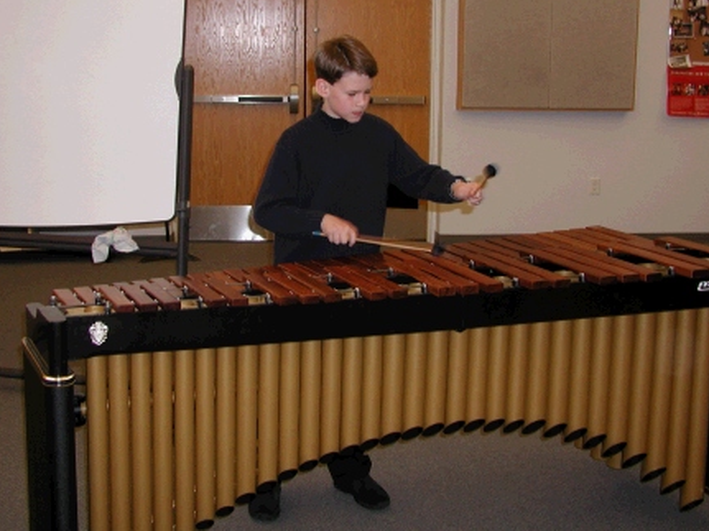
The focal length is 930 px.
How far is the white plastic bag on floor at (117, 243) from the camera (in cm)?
296.5
